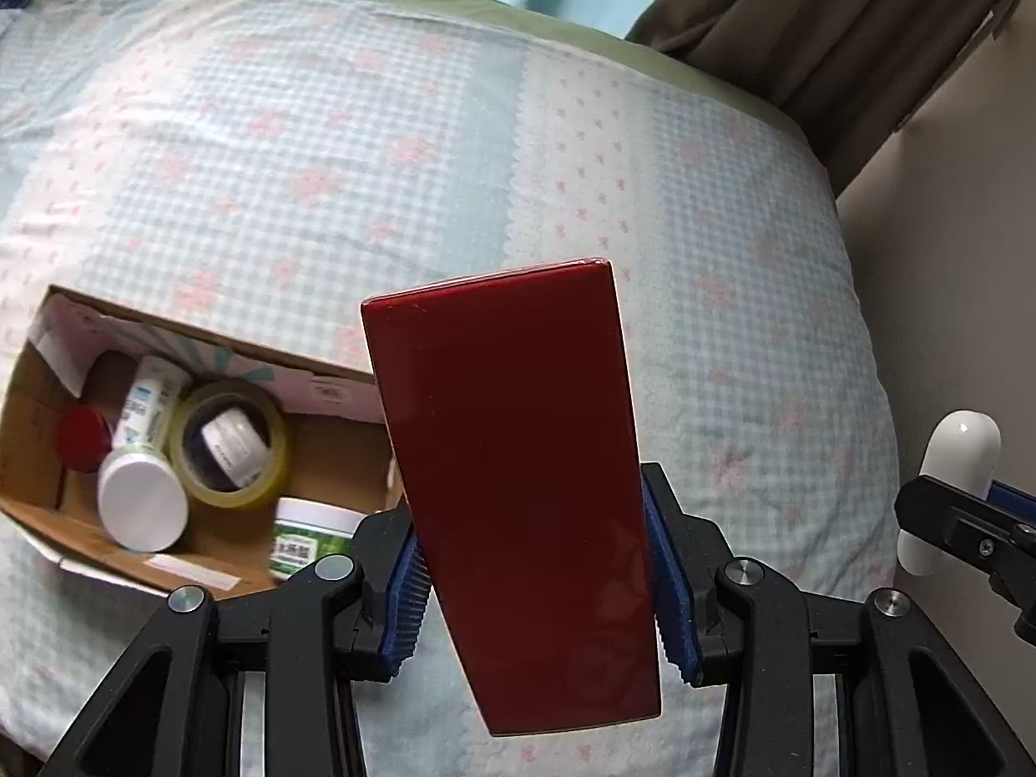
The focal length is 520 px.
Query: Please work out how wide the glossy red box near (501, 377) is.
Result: 39 millimetres
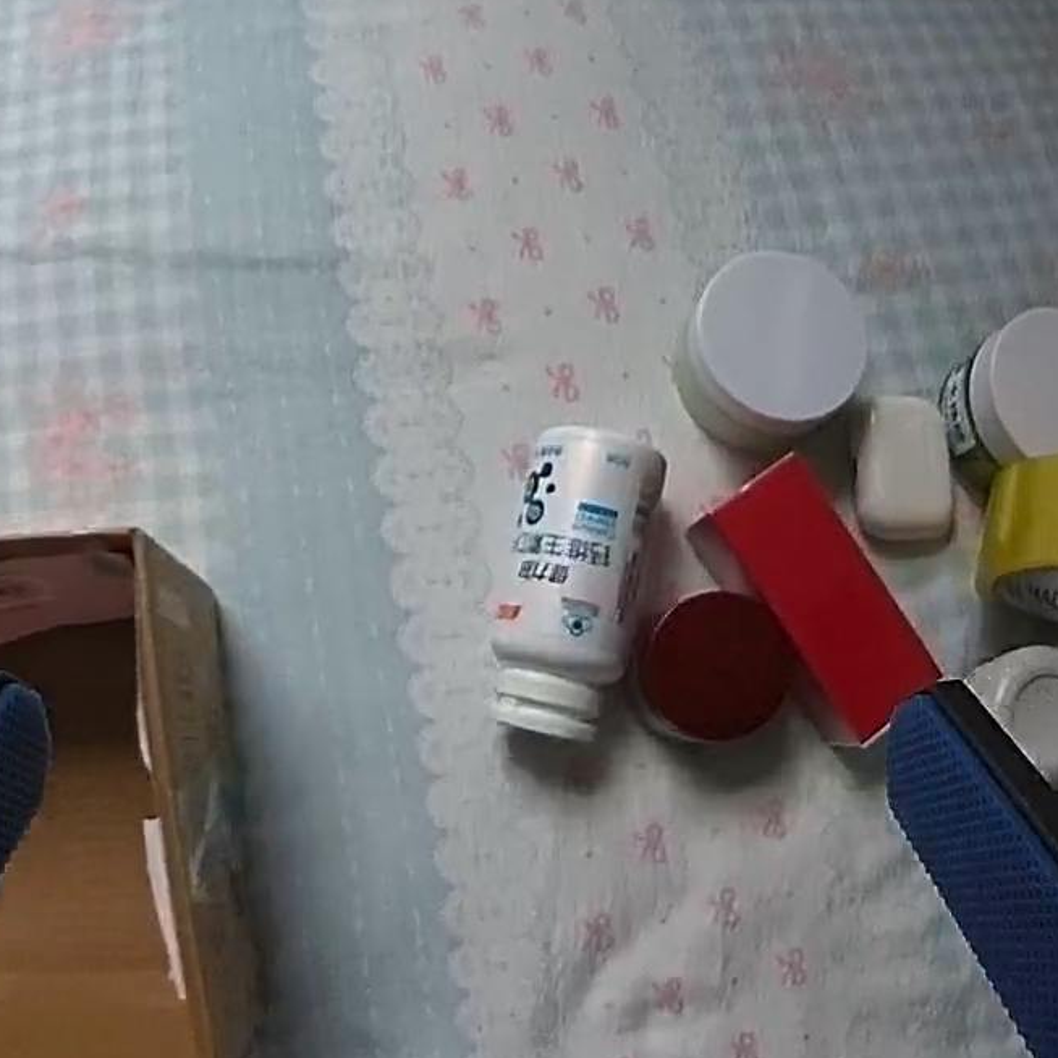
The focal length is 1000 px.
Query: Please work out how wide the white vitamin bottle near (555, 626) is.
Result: 46 millimetres
